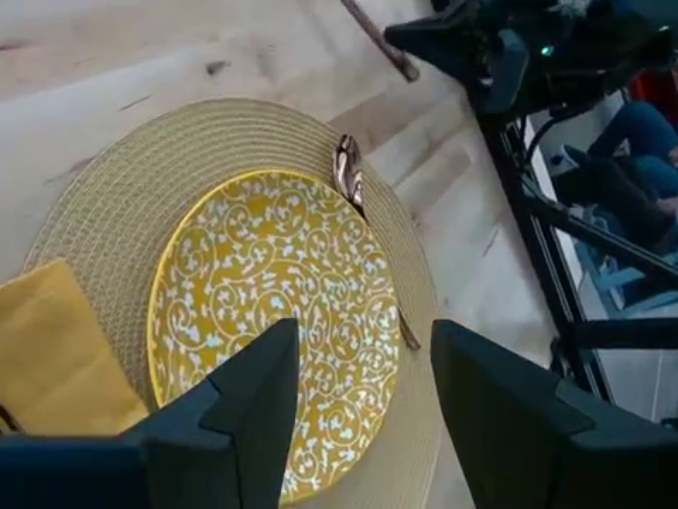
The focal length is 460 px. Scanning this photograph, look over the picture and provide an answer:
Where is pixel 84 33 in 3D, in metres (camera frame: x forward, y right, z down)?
(0.258, -0.148, -0.128)

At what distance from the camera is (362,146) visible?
429 mm

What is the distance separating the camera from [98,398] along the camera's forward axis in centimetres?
22.5

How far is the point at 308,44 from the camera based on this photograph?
15.49 inches

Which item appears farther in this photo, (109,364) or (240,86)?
(240,86)

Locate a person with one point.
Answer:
(657, 142)

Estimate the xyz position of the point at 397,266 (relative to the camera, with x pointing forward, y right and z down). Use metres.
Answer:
(0.441, 0.055, 0.012)

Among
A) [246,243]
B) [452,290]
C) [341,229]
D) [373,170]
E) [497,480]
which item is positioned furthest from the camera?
[452,290]

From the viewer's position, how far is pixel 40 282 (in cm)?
20.9

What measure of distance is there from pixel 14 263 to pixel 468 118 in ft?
1.727

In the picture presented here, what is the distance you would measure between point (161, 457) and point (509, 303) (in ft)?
2.047

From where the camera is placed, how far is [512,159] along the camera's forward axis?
0.626m

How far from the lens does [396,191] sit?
457 mm

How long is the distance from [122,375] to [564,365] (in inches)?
26.27

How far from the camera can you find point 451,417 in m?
0.091

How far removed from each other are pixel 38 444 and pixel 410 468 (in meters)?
0.429

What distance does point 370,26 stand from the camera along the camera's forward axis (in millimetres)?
459
